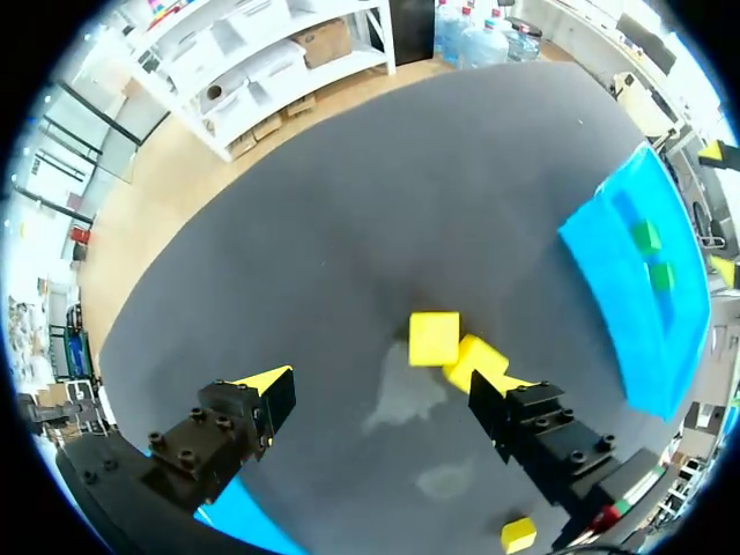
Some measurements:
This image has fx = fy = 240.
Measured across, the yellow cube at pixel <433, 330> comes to three centimetres.
